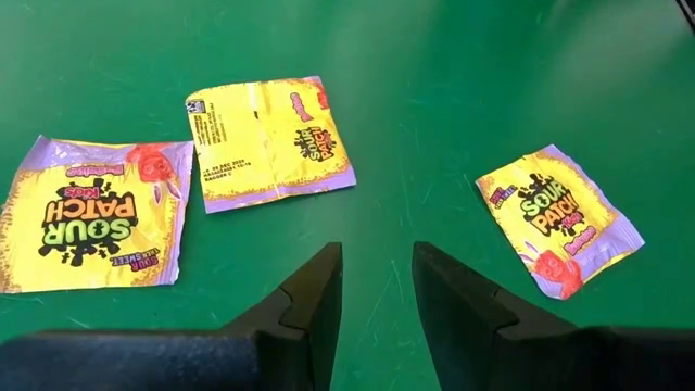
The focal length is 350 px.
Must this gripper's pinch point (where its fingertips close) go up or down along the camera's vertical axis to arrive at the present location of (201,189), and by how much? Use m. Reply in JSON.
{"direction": "up", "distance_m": 0.024}

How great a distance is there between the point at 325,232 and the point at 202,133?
89mm

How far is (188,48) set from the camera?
23.4cm

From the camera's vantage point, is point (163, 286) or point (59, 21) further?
point (59, 21)

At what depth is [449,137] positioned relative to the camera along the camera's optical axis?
0.24 metres

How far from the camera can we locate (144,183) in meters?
0.18

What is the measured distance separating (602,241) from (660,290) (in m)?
0.05

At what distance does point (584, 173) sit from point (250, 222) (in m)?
0.21

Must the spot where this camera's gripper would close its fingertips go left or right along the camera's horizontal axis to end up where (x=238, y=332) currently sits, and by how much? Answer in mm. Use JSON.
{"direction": "left", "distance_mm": 21}

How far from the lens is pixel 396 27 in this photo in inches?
10.98

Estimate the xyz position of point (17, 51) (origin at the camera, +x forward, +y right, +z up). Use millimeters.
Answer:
(210, -200, 89)

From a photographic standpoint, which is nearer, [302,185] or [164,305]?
[164,305]

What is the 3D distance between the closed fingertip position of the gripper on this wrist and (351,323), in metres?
0.08

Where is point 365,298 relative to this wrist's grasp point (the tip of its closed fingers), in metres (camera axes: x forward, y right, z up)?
(0.069, -0.002, -0.031)

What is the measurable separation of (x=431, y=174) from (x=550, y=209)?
7.3 cm

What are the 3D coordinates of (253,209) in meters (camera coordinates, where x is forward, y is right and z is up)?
(0.190, -0.052, -0.005)

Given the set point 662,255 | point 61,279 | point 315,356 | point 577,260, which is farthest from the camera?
point 662,255

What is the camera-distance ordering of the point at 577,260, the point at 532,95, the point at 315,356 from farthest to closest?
the point at 532,95, the point at 577,260, the point at 315,356

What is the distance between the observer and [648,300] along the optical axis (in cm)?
20.4

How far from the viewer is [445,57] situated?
27.2 cm

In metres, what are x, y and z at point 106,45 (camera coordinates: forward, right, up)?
(0.224, -0.156, 0.099)

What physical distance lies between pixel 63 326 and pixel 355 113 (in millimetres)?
188

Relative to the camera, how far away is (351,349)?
0.17 metres

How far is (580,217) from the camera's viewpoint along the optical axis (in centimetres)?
21.0

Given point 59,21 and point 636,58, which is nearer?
point 59,21

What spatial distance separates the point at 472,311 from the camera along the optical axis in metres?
0.07

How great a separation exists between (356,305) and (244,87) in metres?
0.14
